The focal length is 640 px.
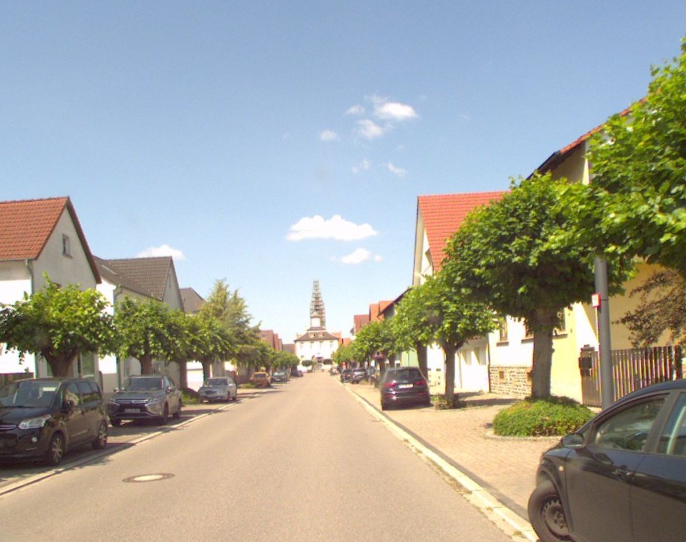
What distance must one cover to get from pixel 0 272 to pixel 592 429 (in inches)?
906

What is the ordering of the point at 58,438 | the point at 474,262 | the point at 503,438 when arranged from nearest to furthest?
1. the point at 58,438
2. the point at 503,438
3. the point at 474,262

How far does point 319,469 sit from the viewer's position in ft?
31.1

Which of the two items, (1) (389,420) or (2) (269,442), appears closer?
(2) (269,442)

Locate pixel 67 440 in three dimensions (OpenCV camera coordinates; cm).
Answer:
(-541, 325, 1177)

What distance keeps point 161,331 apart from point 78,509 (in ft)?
57.6

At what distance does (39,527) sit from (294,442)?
23.8 ft

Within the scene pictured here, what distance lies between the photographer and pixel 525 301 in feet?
41.4

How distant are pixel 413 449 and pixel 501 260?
3.86 m

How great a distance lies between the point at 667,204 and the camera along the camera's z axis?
580 centimetres

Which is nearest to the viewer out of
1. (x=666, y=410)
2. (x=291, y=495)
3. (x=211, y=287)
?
(x=666, y=410)

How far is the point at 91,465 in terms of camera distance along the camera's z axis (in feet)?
36.9

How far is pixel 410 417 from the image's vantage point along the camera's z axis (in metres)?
19.3

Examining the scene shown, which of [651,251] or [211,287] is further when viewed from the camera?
[211,287]

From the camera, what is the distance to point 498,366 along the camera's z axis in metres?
28.0

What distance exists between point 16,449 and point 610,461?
1003 centimetres

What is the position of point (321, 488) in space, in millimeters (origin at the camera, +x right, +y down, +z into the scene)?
(-299, 2745, 7875)

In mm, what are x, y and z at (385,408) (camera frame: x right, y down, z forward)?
(1510, 5047, 23367)

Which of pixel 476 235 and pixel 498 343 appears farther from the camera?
pixel 498 343

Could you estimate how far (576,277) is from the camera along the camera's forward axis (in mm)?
12621

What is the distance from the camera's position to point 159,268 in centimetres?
4299

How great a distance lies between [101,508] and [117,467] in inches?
153

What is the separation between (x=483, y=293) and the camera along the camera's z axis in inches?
552
